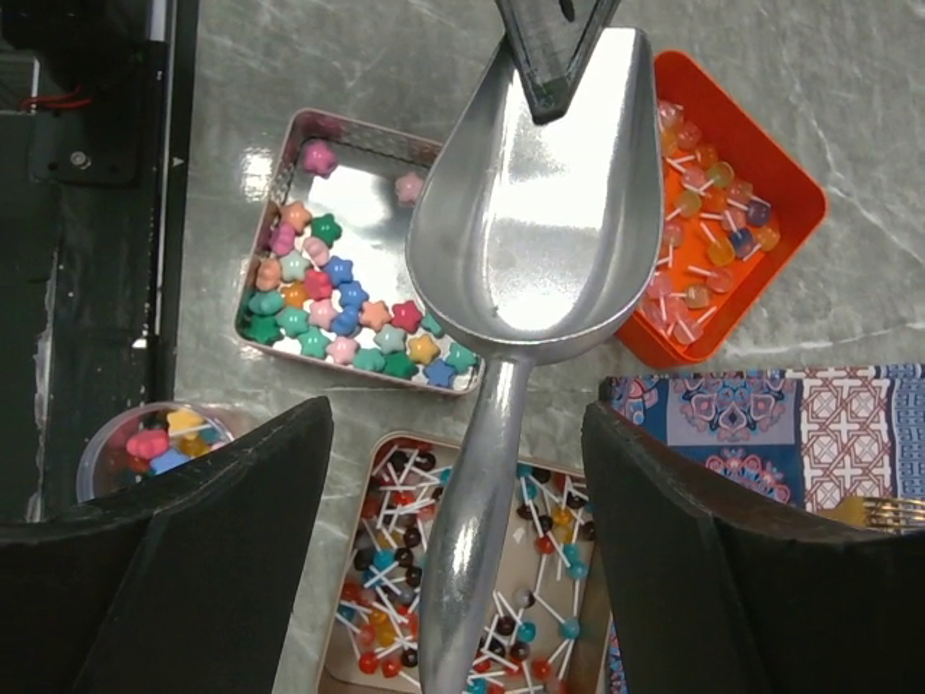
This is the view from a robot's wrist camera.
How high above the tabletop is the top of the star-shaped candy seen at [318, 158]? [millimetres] Around 15 millimeters.
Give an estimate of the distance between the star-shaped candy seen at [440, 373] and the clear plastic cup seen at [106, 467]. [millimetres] Around 219 millimeters.
